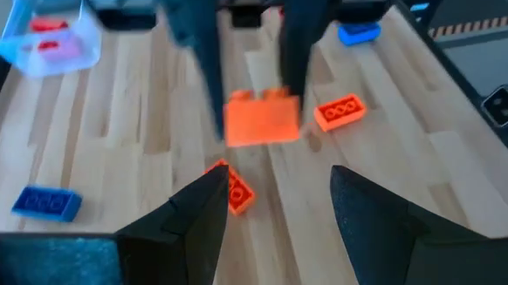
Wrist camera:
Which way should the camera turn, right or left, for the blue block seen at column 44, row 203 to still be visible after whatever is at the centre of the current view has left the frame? left
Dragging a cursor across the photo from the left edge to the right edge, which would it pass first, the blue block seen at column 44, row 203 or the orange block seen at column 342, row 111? the blue block
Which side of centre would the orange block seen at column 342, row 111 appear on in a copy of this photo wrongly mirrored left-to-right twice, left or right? right
